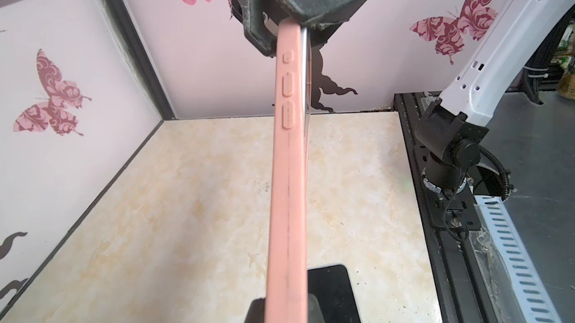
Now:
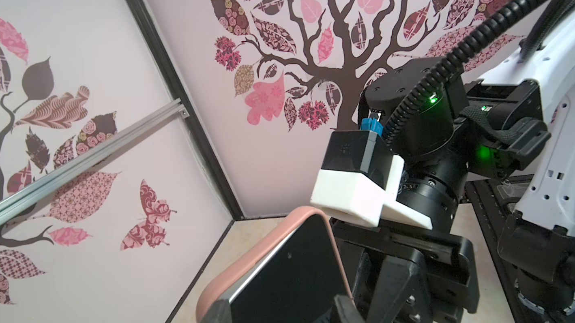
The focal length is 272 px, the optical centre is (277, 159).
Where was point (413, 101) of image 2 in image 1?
moved
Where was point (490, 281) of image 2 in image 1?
[402, 171]
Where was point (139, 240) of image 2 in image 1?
[41, 123]
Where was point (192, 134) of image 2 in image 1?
[109, 6]
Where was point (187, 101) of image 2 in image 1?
out of view
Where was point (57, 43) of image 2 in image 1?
out of view
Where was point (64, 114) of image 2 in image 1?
out of view
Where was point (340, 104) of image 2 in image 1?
out of view
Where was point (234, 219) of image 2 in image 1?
[163, 119]
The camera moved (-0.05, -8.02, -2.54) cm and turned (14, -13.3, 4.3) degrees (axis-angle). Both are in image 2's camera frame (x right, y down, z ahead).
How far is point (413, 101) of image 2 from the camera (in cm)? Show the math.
In image 1: it moved, so can't triangulate
Depth by eye ≈ 16.5 cm
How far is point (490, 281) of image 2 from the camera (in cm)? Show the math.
In image 1: (402, 171)
Lens distortion: small, but non-square pixels can throw off triangulation
Depth by eye ≈ 48.4 cm
